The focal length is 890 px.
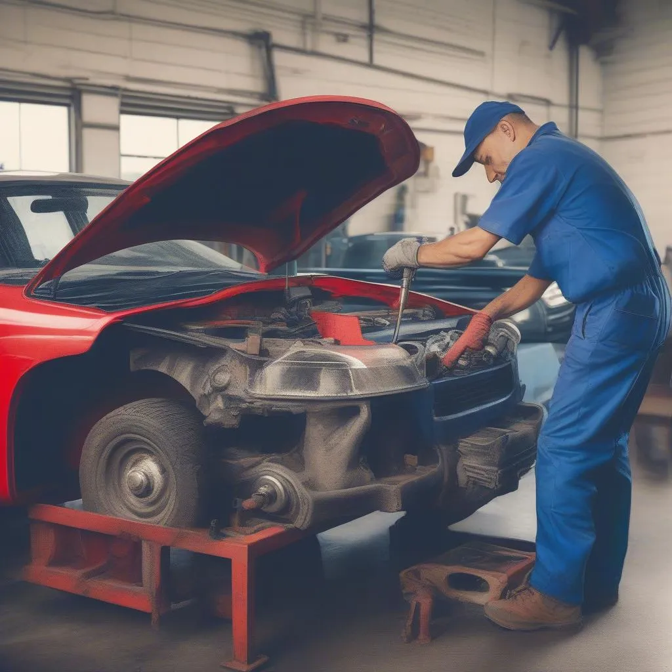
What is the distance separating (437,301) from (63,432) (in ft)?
4.96

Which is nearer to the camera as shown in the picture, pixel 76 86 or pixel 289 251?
pixel 289 251

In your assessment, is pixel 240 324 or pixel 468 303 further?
pixel 468 303

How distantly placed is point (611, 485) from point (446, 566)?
0.64 metres

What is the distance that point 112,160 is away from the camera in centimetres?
871

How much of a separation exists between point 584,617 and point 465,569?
43 centimetres

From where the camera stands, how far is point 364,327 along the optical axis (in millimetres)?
3256

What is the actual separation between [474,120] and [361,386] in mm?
1062

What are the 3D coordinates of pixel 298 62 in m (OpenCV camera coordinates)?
(-0.43, -3.12, 10.12)

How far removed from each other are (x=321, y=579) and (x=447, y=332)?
103 cm

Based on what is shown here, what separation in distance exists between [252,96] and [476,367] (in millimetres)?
7217

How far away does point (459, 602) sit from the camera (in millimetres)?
3117

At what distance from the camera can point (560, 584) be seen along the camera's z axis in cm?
282

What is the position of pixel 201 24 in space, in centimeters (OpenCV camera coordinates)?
(-140, -324, 926)

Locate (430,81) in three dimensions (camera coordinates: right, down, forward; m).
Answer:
(1.27, -3.41, 11.91)

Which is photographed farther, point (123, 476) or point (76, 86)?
point (76, 86)

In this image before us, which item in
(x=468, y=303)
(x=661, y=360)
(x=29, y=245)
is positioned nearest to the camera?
(x=29, y=245)

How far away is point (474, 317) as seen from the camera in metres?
3.11

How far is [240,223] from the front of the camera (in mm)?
3348

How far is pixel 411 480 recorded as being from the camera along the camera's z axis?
9.06 feet

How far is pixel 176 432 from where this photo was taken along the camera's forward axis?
267 centimetres

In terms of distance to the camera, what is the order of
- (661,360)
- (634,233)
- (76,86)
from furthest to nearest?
(76,86), (661,360), (634,233)

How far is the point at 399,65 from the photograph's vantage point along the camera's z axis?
37.4ft
